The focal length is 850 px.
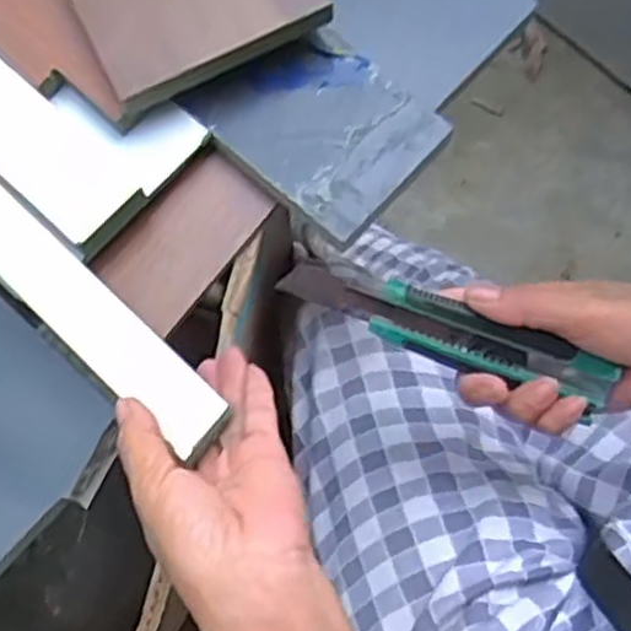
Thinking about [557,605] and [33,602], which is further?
[33,602]

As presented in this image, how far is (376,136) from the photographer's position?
1.620 ft

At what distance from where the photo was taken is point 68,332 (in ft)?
1.352

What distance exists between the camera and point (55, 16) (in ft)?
1.605

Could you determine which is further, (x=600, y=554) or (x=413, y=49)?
(x=413, y=49)

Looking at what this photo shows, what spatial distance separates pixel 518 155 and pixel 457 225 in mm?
156

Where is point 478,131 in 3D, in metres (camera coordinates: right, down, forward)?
(0.225, -0.253, 1.206)

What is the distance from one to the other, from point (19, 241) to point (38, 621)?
505mm

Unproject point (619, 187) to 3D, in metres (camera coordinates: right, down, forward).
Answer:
(0.418, -0.174, 1.200)

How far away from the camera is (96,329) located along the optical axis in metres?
0.411

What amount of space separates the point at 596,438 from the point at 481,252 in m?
0.621

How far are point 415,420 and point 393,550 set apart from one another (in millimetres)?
96

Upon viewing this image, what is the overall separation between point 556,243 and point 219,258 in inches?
30.05

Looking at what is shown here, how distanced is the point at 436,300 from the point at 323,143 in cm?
13.0

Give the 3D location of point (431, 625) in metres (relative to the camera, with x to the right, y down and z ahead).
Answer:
(0.059, 0.160, 0.430)

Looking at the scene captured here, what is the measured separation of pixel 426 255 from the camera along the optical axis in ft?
2.737

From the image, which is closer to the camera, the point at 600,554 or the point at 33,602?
the point at 600,554

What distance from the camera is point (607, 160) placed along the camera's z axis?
1221 mm

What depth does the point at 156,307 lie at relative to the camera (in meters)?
0.485

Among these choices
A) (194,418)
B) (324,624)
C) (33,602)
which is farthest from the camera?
(33,602)

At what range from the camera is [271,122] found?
49.1cm

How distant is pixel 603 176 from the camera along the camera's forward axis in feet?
3.968

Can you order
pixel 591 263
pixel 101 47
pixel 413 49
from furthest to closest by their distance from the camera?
pixel 591 263 → pixel 413 49 → pixel 101 47
